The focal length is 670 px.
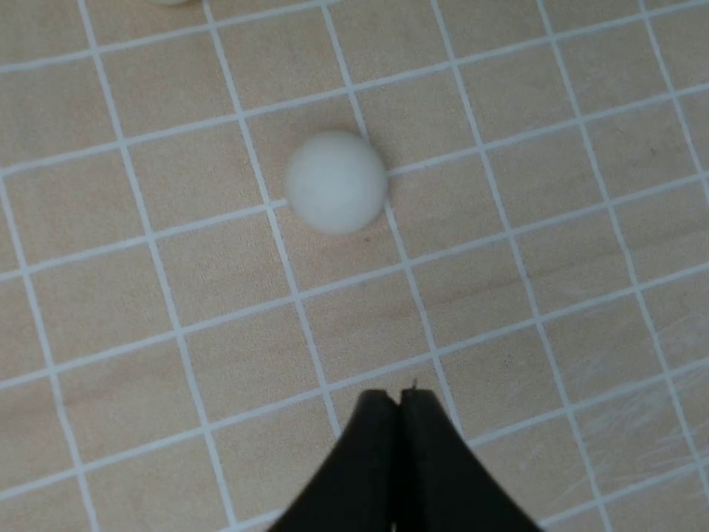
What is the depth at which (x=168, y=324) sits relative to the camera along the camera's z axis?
10.43 inches

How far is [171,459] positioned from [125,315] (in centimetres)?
5.8

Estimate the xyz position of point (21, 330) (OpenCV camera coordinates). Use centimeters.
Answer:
(-12.5, 2.4, 25.8)

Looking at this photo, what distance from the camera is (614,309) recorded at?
287mm

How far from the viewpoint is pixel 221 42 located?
0.284 metres

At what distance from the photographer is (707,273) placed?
294 mm

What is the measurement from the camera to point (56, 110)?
0.272 meters

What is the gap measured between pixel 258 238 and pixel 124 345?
0.217 ft

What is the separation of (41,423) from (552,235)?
0.218m

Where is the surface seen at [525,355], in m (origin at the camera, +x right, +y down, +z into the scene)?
(0.072, 0.038, 0.280)

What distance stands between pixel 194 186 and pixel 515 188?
136mm

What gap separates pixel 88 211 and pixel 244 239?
61 mm

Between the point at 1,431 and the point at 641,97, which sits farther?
the point at 641,97

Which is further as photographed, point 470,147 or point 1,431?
point 470,147

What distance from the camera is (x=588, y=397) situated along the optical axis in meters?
0.280

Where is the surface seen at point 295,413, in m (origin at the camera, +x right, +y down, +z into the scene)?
(-0.024, 0.059, 0.266)

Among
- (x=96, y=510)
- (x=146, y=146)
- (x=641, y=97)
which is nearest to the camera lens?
(x=96, y=510)

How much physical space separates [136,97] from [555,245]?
18.6 centimetres

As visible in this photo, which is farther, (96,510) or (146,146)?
(146,146)

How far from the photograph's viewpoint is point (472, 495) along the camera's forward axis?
80 mm

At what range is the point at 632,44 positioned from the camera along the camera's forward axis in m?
0.306

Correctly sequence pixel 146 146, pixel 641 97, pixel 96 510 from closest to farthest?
pixel 96 510 < pixel 146 146 < pixel 641 97

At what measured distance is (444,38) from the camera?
296 mm
